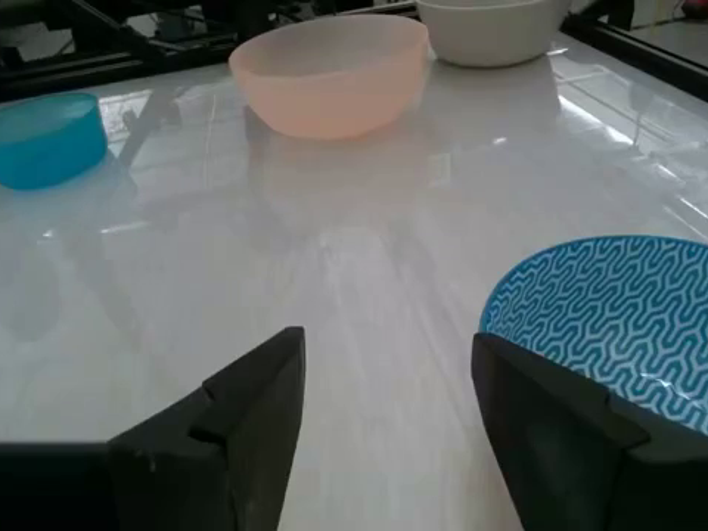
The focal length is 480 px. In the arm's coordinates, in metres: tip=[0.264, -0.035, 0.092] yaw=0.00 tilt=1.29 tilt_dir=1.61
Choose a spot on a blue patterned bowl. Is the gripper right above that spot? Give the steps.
Blue patterned bowl: pixel (665, 316)
Where the gripper would land: below the image
Gap right in the image ≈ 0.111 m
Gap up in the image ≈ 0.064 m
Image right, in the arm's axes = (cos(yaw), sin(yaw)) = (cos(0.00), sin(0.00)) = (1.000, 0.000)
Image up, in the arm's axes = (-sin(yaw), cos(yaw)) = (0.000, 1.000)
Move = gap right × image right + gap up × image up = 0.111 × (1.000, 0.000) + 0.064 × (0.000, 1.000) = (0.111, 0.064) m
Target = tip + move = (0.264, -0.035) + (0.111, 0.064) = (0.375, 0.029) m
Length of the move = √(0.111² + 0.064²) = 0.128 m
Lined up (within 0.02 m)? 0.128 ≥ 0.02, so no
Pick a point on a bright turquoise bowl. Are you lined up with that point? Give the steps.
Bright turquoise bowl: pixel (37, 140)
Where the gripper would land: below the image
Gap right in the image ≈ -0.250 m
Gap up in the image ≈ 0.266 m
Image right, in the arm's axes = (cos(yaw), sin(yaw)) = (cos(0.00), sin(0.00)) = (1.000, 0.000)
Image up, in the arm's axes = (-sin(yaw), cos(yaw)) = (0.000, 1.000)
Move = gap right × image right + gap up × image up = -0.250 × (1.000, 0.000) + 0.266 × (0.000, 1.000) = (-0.250, 0.266) m
Target = tip + move = (0.264, -0.035) + (-0.250, 0.266) = (0.014, 0.231) m
Length of the move = √((-0.250)² + 0.266²) = 0.365 m
Lined up (within 0.02 m)? 0.365 ≥ 0.02, so no
